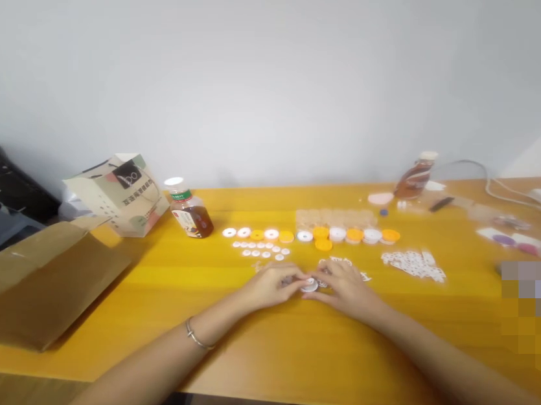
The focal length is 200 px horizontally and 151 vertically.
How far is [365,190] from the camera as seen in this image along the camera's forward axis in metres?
0.65

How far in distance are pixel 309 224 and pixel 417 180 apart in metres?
0.32

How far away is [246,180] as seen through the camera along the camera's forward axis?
52.35 inches

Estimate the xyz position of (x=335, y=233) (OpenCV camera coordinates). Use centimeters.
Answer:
(14.1, 9.2, 47.2)

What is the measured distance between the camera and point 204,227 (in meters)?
0.49

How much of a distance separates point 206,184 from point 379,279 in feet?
3.76

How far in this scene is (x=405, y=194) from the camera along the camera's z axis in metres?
0.61

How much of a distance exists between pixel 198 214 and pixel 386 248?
0.41 meters

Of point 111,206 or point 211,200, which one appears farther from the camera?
point 211,200

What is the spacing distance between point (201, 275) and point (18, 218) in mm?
1111

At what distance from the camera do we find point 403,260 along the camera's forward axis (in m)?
0.42

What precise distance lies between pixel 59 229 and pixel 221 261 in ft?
0.97

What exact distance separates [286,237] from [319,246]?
2.93 inches

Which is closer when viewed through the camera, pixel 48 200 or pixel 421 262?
pixel 421 262

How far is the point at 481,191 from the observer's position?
0.63 m

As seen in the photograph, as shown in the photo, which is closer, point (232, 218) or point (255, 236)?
point (255, 236)

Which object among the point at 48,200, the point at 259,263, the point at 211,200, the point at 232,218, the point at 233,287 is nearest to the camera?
the point at 233,287

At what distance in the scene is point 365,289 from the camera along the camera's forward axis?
31.8 cm

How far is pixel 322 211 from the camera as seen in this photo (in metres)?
0.53

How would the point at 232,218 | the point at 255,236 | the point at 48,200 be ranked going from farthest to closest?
the point at 48,200 > the point at 232,218 > the point at 255,236

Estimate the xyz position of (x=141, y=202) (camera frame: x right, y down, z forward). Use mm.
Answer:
(-321, -1, 476)

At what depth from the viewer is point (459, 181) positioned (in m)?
0.68

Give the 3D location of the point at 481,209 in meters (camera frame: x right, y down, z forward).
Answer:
(0.513, 0.022, 0.554)
